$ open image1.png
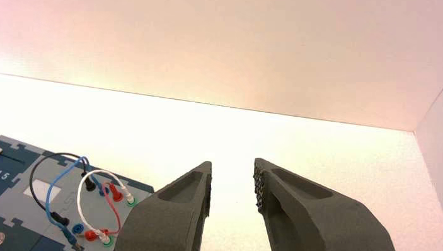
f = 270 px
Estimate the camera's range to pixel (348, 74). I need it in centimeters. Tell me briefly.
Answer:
47.3 centimeters, roughly.
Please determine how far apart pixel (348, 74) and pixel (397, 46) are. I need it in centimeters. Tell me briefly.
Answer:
~8.3 centimeters
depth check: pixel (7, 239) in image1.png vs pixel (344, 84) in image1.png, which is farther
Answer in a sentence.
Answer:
Pixel (344, 84) in image1.png is the more distant one.
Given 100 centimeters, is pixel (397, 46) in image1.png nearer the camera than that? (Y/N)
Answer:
Y
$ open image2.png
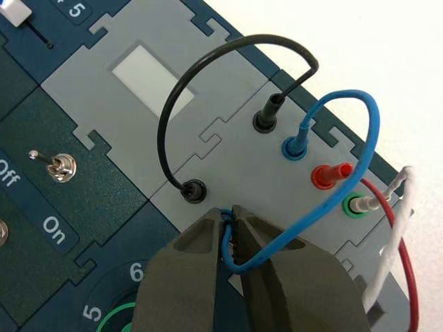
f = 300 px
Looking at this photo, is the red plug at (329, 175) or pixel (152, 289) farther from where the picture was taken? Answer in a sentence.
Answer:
The red plug at (329, 175) sits farther back.
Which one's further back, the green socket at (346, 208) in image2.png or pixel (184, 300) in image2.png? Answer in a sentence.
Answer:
The green socket at (346, 208) in image2.png is further away.
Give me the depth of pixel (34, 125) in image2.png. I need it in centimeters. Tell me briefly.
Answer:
Looks like 17.1 centimeters.
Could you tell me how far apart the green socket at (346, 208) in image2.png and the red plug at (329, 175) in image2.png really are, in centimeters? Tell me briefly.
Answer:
Looks like 2.4 centimeters.
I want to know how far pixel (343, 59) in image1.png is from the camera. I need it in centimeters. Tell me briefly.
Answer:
Around 45.7 centimeters.
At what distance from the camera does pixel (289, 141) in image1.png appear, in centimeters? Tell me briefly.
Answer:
Estimated at 53.0 centimeters.
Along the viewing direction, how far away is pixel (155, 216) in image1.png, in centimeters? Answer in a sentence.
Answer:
It's about 7.7 centimeters away.
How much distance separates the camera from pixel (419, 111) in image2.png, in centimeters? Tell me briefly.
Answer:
Roughly 24.9 centimeters from the viewpoint.
